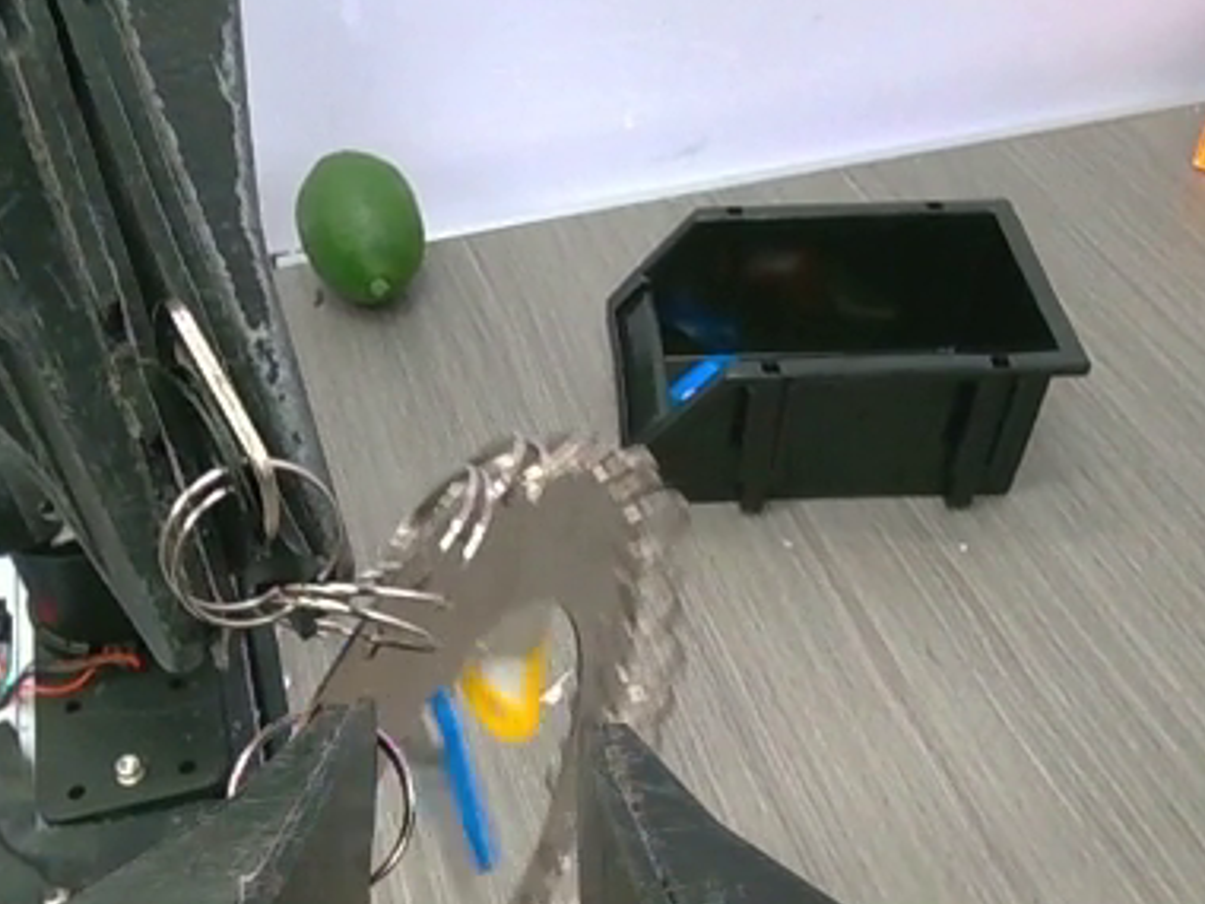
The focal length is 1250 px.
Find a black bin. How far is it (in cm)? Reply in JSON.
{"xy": [937, 312], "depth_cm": 58.2}
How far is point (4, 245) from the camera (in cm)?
11.2
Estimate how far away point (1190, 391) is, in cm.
57.4
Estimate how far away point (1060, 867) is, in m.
0.42
